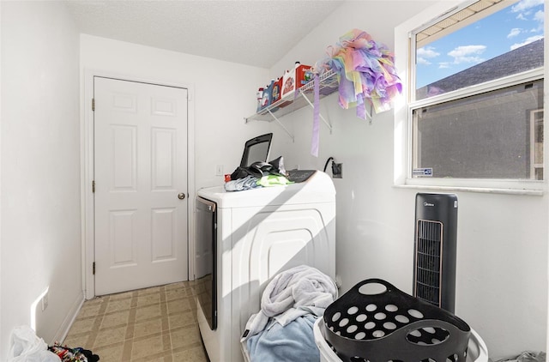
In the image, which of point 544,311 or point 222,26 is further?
point 222,26

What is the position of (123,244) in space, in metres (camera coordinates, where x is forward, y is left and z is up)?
(2.45, 1.49, -0.63)

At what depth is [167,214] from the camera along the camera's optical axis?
103 inches

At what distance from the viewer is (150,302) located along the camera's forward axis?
224 cm

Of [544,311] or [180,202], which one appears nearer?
[544,311]

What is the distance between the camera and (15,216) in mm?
1199

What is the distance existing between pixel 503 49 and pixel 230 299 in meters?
1.67

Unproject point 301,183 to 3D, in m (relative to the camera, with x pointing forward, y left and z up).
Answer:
(1.41, -0.15, -0.01)

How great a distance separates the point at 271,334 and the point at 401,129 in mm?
1291

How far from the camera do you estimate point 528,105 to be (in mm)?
997

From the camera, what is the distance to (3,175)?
1105 millimetres

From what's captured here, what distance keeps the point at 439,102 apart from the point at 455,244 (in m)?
0.78

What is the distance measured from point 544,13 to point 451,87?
1.26ft

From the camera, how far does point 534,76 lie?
3.19ft

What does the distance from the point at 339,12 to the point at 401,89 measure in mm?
970

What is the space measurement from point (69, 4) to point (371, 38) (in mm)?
2239

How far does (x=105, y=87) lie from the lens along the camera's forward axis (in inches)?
93.2

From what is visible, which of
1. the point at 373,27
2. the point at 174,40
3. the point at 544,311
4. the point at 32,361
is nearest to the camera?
the point at 544,311

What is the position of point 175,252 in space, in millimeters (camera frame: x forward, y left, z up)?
(2646, 1050, -759)

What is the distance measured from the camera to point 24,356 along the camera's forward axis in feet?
3.53

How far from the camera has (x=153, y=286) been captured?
2.54 m

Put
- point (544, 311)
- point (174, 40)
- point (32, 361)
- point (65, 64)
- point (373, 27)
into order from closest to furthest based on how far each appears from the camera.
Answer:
point (544, 311) → point (32, 361) → point (373, 27) → point (65, 64) → point (174, 40)

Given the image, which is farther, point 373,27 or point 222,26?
point 222,26
